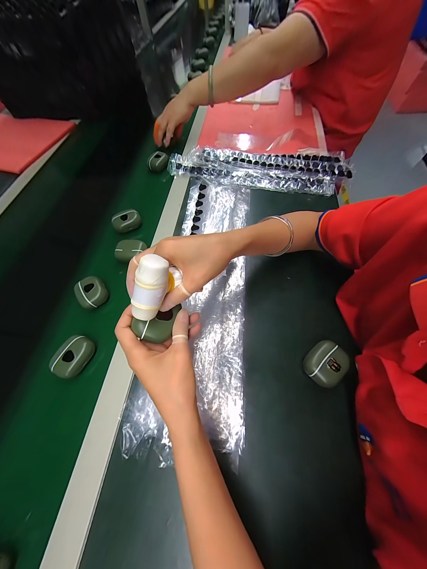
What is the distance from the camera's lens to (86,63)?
54.2cm

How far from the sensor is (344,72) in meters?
0.47

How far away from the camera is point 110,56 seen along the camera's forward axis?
0.63 metres

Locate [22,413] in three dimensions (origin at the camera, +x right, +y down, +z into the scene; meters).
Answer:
(-0.633, 0.428, 0.607)

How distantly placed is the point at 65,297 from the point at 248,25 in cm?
138.4

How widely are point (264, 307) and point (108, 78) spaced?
3.051ft

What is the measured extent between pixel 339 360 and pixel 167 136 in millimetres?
634

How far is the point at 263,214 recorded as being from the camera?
395mm

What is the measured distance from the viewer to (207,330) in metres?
0.30

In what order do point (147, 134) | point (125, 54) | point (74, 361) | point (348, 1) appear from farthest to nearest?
point (147, 134) > point (125, 54) > point (348, 1) > point (74, 361)

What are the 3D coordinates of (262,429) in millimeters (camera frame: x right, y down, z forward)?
(65, 190, 240)

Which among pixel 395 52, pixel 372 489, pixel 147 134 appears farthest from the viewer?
pixel 147 134

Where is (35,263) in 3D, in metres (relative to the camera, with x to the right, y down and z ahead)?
(-0.698, -0.081, 0.720)

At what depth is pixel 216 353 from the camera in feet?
0.92

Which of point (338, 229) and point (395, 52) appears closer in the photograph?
point (338, 229)

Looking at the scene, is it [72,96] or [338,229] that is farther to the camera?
[72,96]

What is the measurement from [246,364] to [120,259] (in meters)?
0.30

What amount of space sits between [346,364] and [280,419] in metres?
0.11

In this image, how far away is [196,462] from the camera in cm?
15.6

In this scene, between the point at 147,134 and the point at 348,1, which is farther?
the point at 147,134

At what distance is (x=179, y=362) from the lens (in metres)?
0.18

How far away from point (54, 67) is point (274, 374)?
93.7 centimetres

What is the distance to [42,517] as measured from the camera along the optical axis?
0.47 metres
